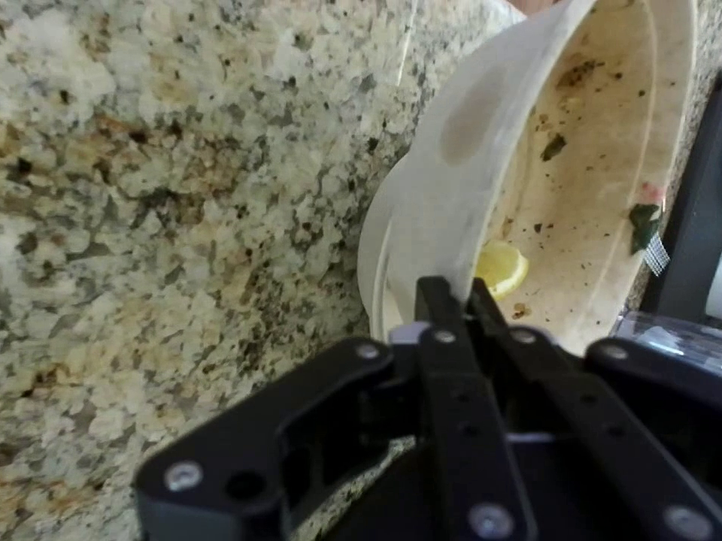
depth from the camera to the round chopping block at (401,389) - Can't see any round chopping block.
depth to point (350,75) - 0.32 m.
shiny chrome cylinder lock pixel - Shiny chrome cylinder lock not visible.
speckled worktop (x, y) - (132,225)
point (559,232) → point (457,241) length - 0.16 m.
